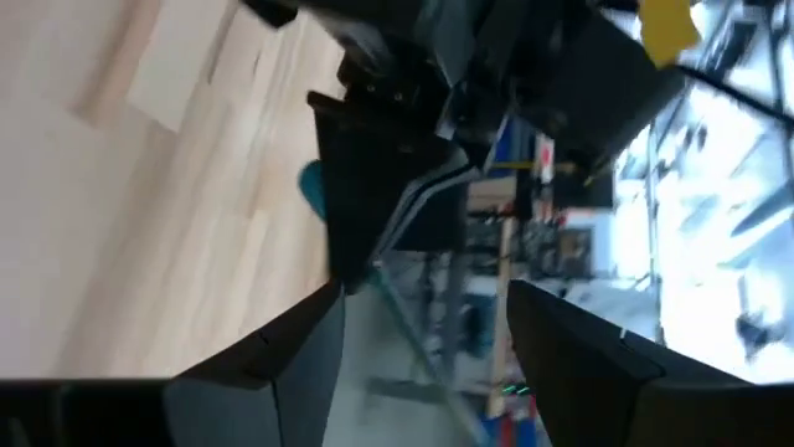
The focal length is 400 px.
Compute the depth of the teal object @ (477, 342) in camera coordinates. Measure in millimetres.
The distance from the camera to the teal object @ (477, 342) is 3018 millimetres.
